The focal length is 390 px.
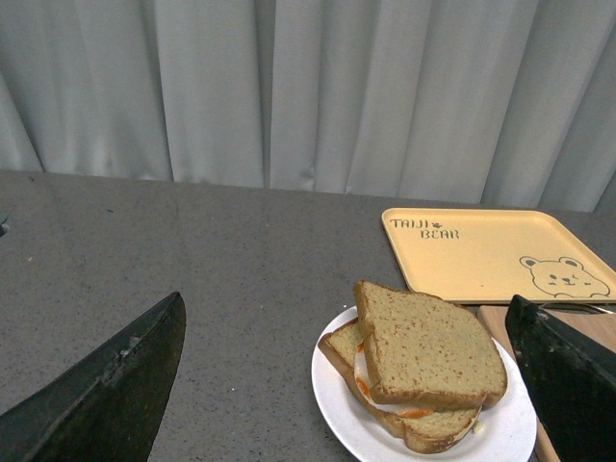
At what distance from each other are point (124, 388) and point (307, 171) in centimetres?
65.7

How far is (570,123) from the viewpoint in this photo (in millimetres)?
638

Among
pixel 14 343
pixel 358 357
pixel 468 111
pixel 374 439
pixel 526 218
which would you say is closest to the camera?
pixel 374 439

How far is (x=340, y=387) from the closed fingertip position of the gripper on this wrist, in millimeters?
282

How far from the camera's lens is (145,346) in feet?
0.254

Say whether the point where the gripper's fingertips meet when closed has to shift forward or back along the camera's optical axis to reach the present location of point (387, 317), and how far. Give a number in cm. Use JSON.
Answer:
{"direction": "forward", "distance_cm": 25.0}

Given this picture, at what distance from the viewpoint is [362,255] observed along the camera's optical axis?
1.877 feet

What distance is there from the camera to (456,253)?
0.589 metres

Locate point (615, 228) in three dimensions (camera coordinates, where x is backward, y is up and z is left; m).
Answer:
(-0.694, 0.014, -0.561)

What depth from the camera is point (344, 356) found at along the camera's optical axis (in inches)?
14.20

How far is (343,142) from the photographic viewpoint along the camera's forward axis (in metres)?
0.681

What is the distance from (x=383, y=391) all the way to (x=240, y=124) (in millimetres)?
516

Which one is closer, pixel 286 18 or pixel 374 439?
pixel 374 439

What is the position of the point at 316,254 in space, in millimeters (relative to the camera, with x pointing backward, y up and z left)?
(-568, -27, -13)

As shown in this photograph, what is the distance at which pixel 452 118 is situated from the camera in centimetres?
64.5

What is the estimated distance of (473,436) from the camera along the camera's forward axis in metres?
0.334

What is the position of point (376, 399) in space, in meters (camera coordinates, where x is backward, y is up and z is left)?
(-0.301, -0.128, -0.054)

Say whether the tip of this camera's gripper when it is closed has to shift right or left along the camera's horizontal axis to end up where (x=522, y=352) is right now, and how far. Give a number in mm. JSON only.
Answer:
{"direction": "right", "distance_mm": 42}

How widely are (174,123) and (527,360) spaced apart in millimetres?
694

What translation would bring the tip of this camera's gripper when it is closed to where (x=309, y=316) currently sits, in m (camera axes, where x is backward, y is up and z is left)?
(-0.358, -0.077, 0.008)

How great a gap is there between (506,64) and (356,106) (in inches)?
9.33

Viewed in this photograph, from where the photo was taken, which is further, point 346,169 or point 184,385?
point 346,169

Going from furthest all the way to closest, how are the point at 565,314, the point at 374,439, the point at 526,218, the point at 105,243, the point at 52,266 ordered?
1. the point at 526,218
2. the point at 105,243
3. the point at 52,266
4. the point at 565,314
5. the point at 374,439

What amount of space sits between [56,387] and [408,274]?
504 mm

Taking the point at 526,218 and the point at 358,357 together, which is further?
the point at 526,218

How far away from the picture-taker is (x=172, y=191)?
0.715 meters
